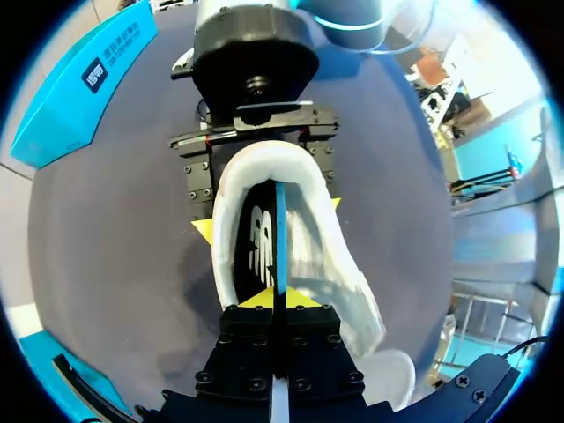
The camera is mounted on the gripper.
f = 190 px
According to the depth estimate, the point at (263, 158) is 93 millimetres from the camera.
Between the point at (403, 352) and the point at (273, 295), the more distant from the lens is the point at (403, 352).
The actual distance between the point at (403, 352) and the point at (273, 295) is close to 287 millimetres.
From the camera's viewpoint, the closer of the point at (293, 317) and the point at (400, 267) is the point at (293, 317).
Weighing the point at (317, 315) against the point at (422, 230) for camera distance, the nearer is the point at (317, 315).
